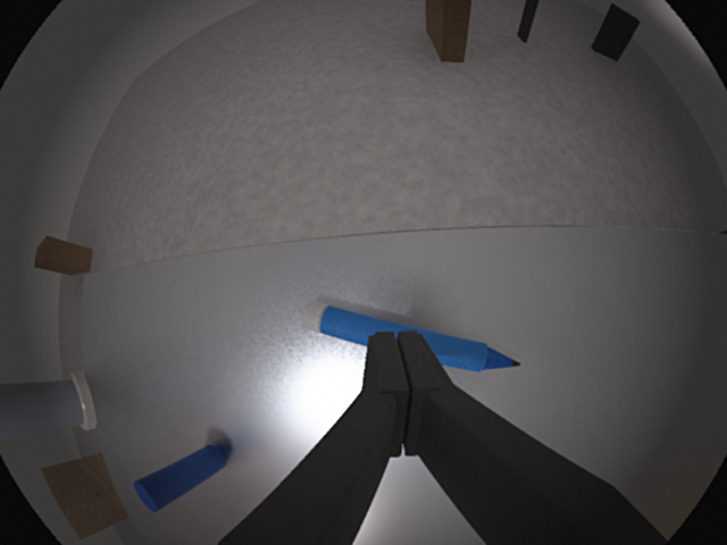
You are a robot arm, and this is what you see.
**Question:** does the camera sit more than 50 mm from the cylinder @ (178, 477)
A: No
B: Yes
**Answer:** B

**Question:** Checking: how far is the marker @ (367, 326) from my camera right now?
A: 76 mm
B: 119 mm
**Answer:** B

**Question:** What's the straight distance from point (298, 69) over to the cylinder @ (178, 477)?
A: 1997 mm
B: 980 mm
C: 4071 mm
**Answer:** A

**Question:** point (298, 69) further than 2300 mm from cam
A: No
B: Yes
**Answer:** A

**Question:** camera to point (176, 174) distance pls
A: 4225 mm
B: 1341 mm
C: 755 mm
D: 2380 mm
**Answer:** B

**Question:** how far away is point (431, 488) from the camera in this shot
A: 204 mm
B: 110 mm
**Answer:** B

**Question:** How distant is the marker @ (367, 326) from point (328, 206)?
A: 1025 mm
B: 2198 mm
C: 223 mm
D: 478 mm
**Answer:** A

